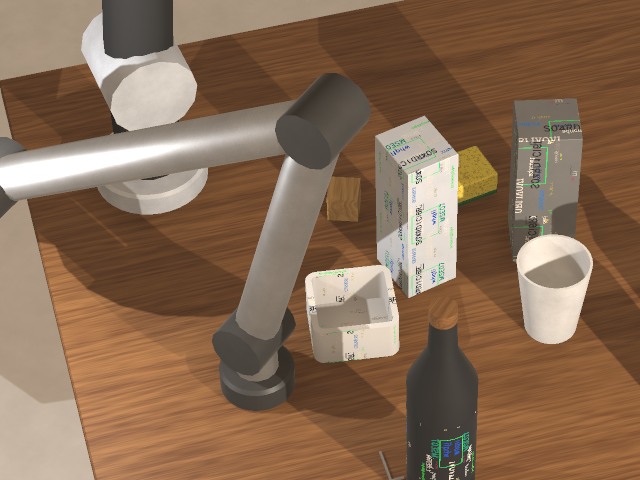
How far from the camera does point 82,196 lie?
274.5 cm

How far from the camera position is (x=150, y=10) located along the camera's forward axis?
2.520 meters

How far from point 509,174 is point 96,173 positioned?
682 mm

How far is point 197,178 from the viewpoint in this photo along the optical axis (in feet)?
8.915

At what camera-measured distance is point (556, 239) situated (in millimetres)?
2524

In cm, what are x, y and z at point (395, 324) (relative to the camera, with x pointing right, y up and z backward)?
(8.8, -9.8, -251.1)

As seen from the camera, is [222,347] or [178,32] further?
[178,32]

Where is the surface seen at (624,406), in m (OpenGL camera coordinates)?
(0.350, -0.191, -2.484)

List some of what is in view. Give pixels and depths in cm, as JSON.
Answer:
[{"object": "box", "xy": [544, 170], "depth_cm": 253.1}, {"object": "bin", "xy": [352, 314], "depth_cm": 259.0}]

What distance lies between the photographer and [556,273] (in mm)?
2557

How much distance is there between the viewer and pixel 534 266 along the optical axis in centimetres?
254.3

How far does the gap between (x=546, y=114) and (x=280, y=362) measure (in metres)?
0.424

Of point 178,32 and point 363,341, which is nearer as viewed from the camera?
point 363,341

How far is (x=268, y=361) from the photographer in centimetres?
246.4

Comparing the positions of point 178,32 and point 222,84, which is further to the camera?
point 178,32

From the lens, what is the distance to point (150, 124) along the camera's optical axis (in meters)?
2.619

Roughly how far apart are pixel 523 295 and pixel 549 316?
39 millimetres

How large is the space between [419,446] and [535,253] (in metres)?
0.332
